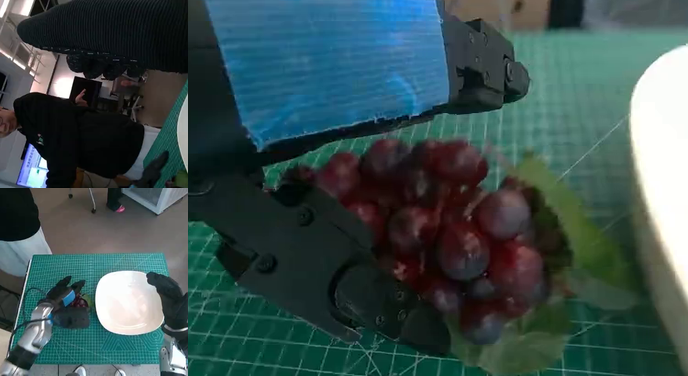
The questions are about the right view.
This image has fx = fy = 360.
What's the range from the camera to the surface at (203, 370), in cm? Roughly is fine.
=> about 16 centimetres
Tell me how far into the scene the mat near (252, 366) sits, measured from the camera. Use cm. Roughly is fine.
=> about 16 centimetres
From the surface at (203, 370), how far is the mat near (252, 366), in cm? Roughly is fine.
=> about 2 centimetres
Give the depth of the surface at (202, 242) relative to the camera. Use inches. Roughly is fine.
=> about 8 inches
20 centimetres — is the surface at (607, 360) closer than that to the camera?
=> yes
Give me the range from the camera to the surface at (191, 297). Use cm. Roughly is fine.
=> about 19 centimetres
